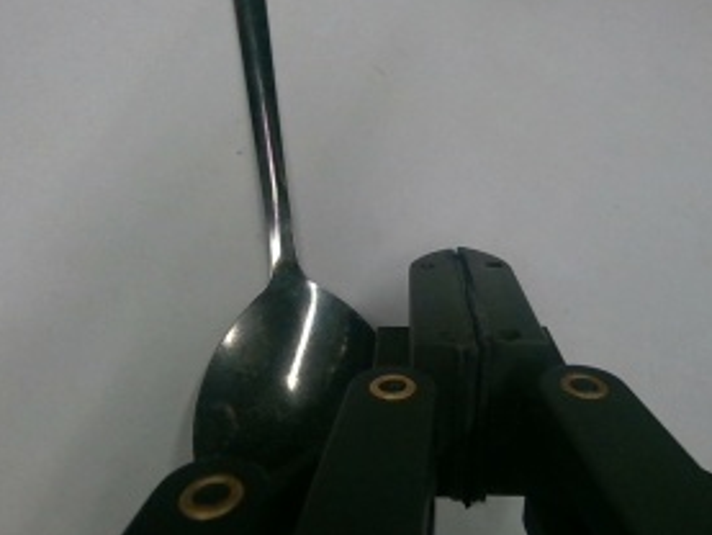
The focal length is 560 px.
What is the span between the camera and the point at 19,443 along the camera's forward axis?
0.107 meters

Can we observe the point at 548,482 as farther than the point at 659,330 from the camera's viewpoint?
No

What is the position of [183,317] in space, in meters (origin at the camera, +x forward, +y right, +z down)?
(0.116, -0.035, 0.010)

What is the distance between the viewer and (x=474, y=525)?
9.7 centimetres

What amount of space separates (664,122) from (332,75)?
0.085m

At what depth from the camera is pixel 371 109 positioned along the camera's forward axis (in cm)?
13.5

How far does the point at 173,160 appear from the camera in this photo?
0.425 feet

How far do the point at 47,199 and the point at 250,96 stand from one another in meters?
0.050

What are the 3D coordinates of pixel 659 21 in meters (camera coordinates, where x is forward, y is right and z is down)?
(0.148, 0.085, -0.069)

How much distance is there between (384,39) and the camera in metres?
0.143

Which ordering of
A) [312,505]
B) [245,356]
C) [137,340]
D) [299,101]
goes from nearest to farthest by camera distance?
1. [312,505]
2. [245,356]
3. [137,340]
4. [299,101]

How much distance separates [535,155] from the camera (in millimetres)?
131

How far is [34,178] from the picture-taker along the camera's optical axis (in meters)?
0.127

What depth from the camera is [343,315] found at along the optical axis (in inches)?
3.77

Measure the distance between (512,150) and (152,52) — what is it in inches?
3.60

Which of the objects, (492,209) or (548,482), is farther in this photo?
(492,209)

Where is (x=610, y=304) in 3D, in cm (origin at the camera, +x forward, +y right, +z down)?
(11.8, 5.6, 0.8)

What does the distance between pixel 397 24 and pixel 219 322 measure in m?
0.090

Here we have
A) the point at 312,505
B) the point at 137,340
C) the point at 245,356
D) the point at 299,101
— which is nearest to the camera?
the point at 312,505

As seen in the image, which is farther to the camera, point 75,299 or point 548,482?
point 75,299

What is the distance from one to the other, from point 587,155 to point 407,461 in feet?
0.334

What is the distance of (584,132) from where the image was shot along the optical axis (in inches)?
5.27

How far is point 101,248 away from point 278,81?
5.7 centimetres
